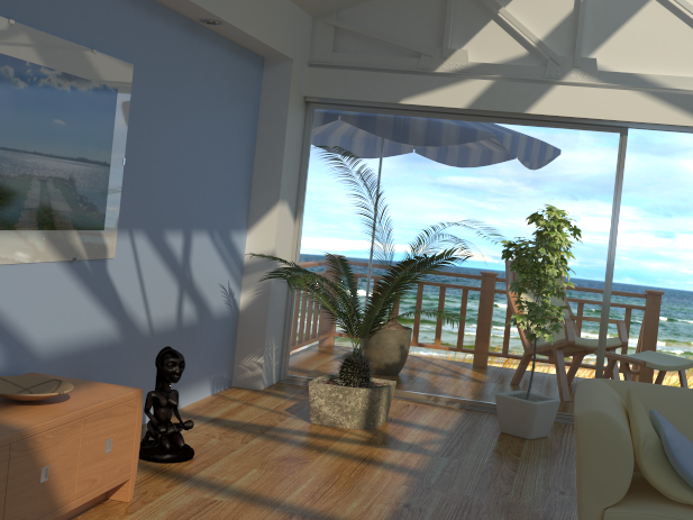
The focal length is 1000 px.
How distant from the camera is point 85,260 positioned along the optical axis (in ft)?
15.1

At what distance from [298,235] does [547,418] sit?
2.17 metres

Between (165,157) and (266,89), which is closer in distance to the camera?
(165,157)

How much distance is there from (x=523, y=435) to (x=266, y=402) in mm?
1601

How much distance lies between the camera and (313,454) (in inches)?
202

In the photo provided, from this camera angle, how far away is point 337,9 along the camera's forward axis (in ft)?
22.4

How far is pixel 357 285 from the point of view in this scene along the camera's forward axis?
692 centimetres

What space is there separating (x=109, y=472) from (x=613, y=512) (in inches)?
74.0

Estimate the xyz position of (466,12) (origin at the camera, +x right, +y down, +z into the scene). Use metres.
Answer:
(0.81, -1.67, 6.66)

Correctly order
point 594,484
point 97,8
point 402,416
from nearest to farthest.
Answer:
point 594,484 < point 97,8 < point 402,416

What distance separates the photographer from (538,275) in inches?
230

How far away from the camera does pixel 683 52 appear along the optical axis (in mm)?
6332

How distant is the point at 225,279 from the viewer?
636cm

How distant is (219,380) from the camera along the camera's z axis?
6.47 meters

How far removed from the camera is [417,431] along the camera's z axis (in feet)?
19.2

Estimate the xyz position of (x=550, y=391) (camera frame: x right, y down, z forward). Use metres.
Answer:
(1.36, 0.87, 6.63)

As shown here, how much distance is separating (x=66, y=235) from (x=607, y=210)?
11.9ft

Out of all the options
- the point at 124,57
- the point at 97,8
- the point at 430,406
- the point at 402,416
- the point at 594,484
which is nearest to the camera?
the point at 594,484

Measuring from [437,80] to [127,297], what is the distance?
271 centimetres

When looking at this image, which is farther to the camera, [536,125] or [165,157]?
[536,125]

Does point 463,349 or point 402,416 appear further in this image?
point 463,349

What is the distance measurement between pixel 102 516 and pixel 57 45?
1900 millimetres

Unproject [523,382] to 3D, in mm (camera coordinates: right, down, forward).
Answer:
(1189, 819, 6665)
